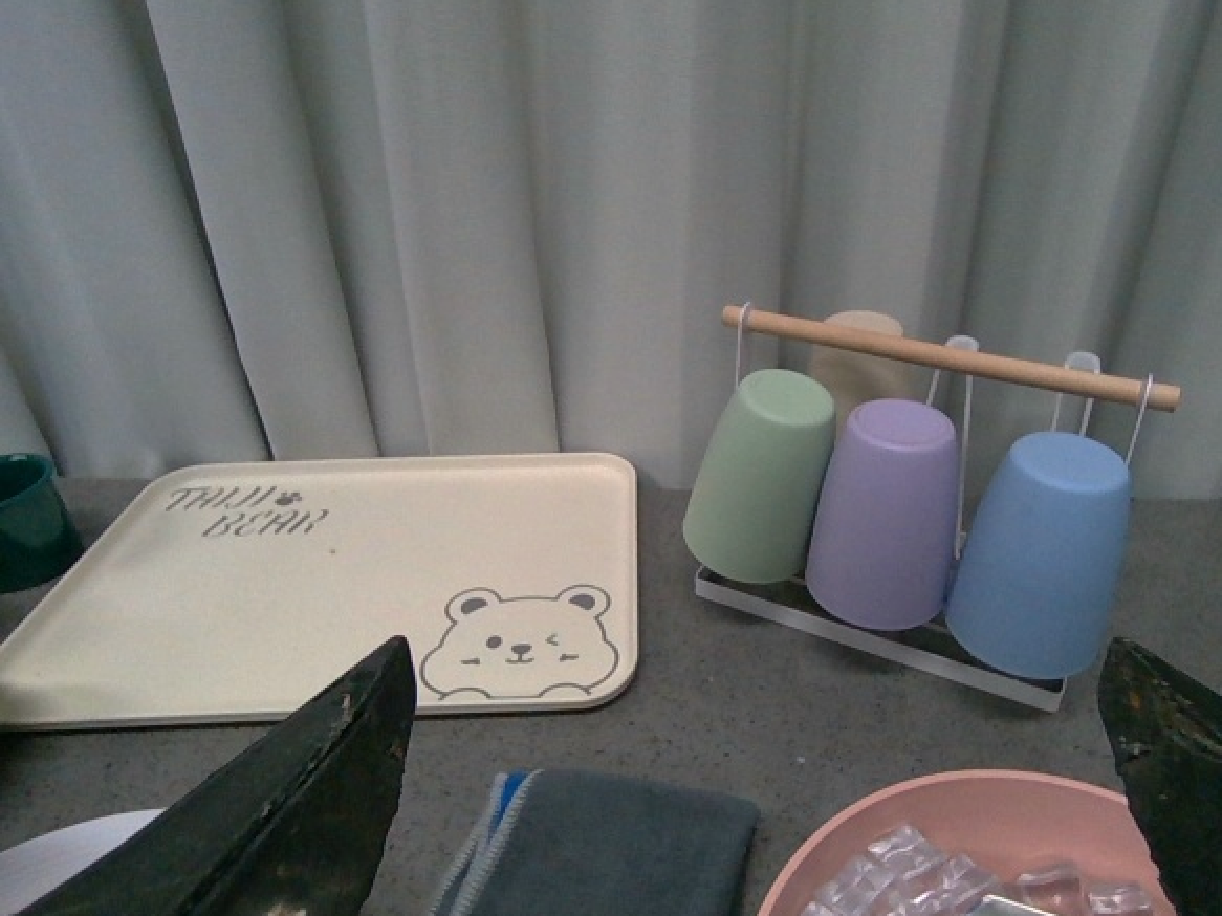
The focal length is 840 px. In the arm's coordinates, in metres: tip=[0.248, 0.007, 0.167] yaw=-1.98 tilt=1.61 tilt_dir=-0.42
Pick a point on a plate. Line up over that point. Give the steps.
Plate: pixel (61, 858)
Where the gripper would land: below the picture
Offset right in the picture: about -0.274 m
Offset up in the picture: about 0.158 m
Picture right, in the arm's axes = (cos(yaw), sin(yaw)) = (cos(-1.98), sin(-1.98)) = (-0.398, -0.917)
Picture up, in the arm's axes = (-sin(yaw), cos(yaw)) = (0.917, -0.398)
Move = offset right * picture right + offset up * picture up = -0.274 * (-0.398, -0.917) + 0.158 * (0.917, -0.398) = (0.254, 0.188) m
Goal = tip + move = (0.248, 0.007) + (0.254, 0.188) = (0.502, 0.195) m
Length of the move = sqrt(0.254^2 + 0.188^2) = 0.316 m
Lined up already (within 0.02 m)? 0.316 >= 0.02, so no
